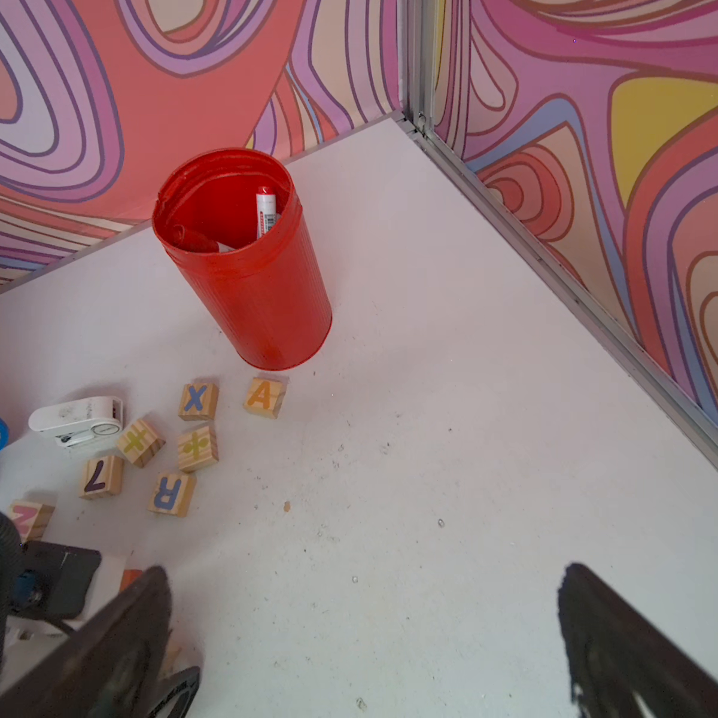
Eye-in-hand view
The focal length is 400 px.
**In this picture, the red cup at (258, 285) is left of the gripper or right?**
Left

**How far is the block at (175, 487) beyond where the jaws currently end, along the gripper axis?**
19.8 cm

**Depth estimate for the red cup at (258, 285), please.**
30.2 cm

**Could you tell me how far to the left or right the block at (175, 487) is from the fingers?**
16.8 cm left

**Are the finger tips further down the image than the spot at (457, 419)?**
Yes

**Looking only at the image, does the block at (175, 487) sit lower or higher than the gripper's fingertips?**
Higher

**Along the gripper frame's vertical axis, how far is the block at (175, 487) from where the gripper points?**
15.7 cm down

